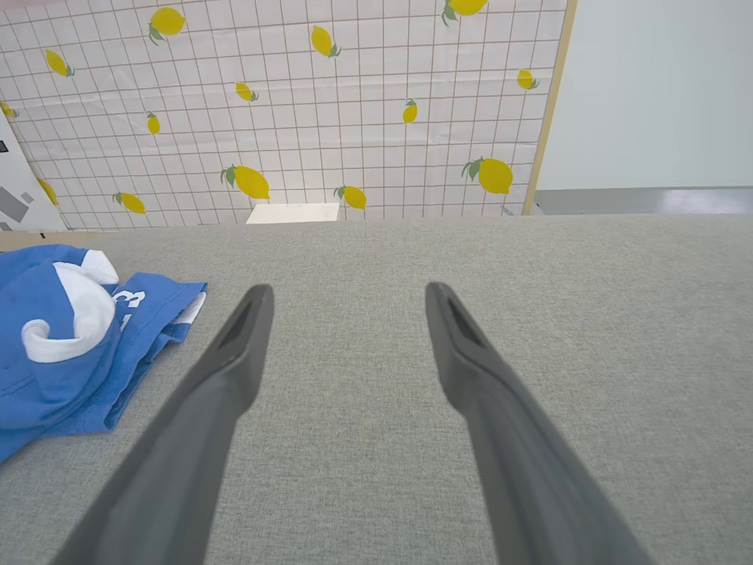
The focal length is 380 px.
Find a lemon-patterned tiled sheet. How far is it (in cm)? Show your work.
Pixel: (197, 108)
Edges: (6, 114), (543, 114)
Span in pixels = 543 - 6 = 537 px
True span ≈ 124.8 cm
Depth = focal length * true span / span in pixels = 380 * 124.8 / 537 = 88.3 cm
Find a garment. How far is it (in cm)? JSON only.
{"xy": [33, 340], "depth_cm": 22.2}
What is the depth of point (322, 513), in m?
0.20
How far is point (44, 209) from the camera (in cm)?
106.8
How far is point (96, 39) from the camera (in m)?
0.79
